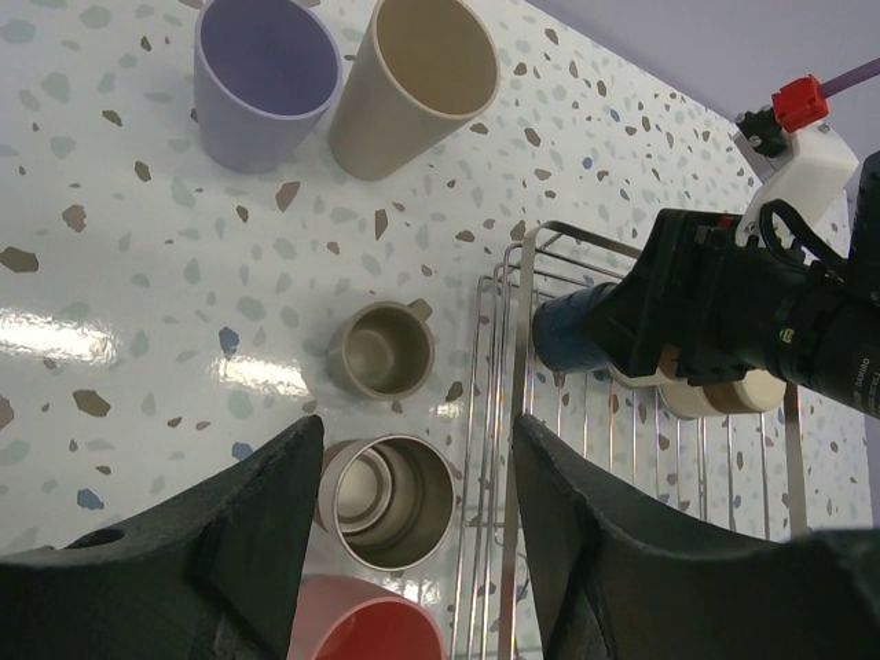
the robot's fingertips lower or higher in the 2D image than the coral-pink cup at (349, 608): higher
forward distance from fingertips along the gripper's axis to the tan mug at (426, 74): 0.303 meters
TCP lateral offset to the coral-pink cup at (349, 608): left by 0.041 meters
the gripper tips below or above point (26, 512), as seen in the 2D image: above
